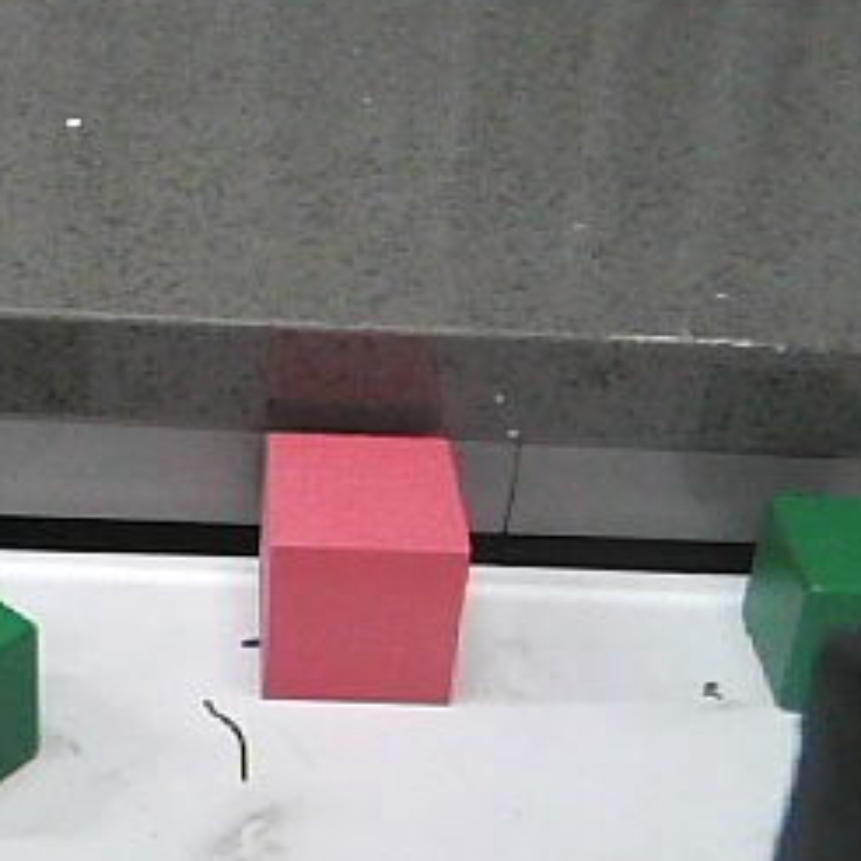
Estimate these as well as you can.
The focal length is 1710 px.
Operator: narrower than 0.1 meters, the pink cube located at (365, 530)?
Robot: Yes
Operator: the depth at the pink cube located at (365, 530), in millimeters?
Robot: Approx. 511 millimeters
